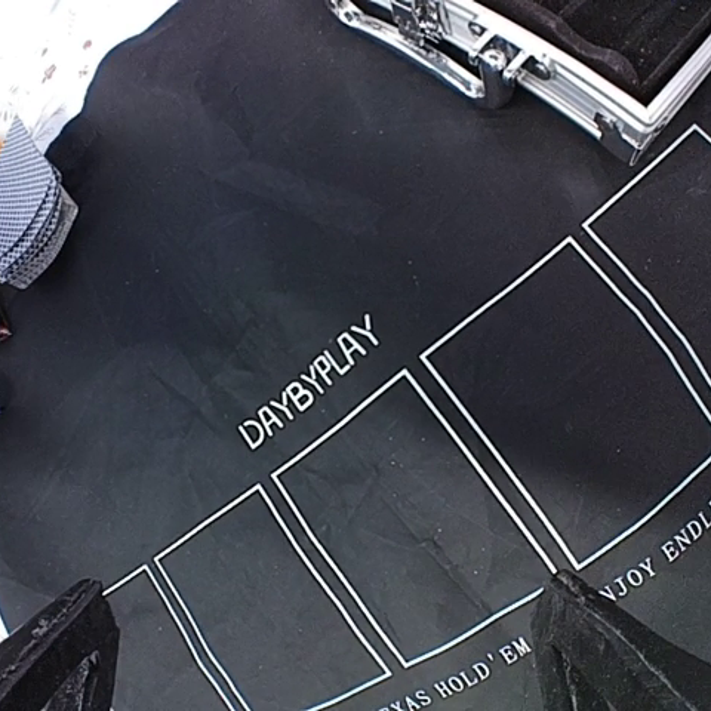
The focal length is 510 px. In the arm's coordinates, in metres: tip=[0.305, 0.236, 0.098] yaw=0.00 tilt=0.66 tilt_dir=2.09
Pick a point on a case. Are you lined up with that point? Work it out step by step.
Case: pixel (619, 65)
Spot straight below the gripper: (411, 522)
Error right in the picture: about 0.084 m
Error up in the picture: about 0.139 m
Picture right, in the arm's axes = (cos(yaw), sin(yaw)) = (cos(0.00), sin(0.00)) = (1.000, 0.000)
Picture up, in the arm's axes = (-sin(yaw), cos(yaw)) = (0.000, 1.000)
Move = error right * picture right + error up * picture up = 0.084 * (1.000, 0.000) + 0.139 * (0.000, 1.000) = (0.084, 0.139) m
New position = tip + move = (0.305, 0.236) + (0.084, 0.139) = (0.389, 0.375) m
Length of the move = sqrt(0.084^2 + 0.139^2) = 0.162 m
Lined up (within 0.02 m)? 0.162 >= 0.02, so no
